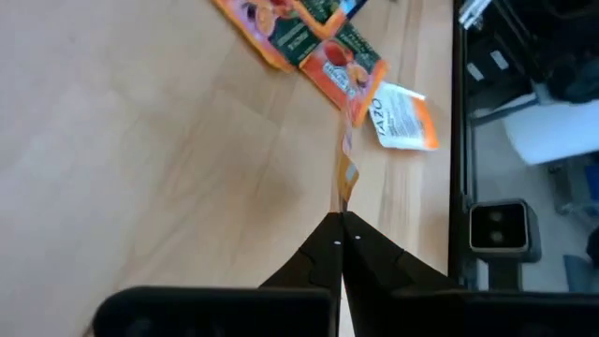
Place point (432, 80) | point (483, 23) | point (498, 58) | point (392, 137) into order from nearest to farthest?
point (392, 137) < point (432, 80) < point (483, 23) < point (498, 58)

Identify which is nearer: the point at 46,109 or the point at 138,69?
the point at 46,109

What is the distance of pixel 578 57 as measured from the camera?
519 millimetres

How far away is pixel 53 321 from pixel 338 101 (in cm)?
18.9

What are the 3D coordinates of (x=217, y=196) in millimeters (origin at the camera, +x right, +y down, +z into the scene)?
(-41, 12, 148)

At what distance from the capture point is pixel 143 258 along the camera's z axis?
0.123 metres

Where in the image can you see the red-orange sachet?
(342,198)

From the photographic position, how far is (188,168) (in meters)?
0.143

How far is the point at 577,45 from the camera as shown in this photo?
514mm

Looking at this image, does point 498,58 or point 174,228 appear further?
point 498,58

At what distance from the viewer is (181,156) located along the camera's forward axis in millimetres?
143

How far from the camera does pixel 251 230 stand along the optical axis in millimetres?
154

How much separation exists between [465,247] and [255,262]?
195mm

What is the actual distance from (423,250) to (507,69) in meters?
0.503

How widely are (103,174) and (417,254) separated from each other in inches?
8.30

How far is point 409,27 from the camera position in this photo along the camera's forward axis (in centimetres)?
32.1

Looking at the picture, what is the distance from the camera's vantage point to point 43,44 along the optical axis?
12.1 centimetres

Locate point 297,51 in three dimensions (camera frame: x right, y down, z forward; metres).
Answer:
(-0.003, -0.081, 0.203)
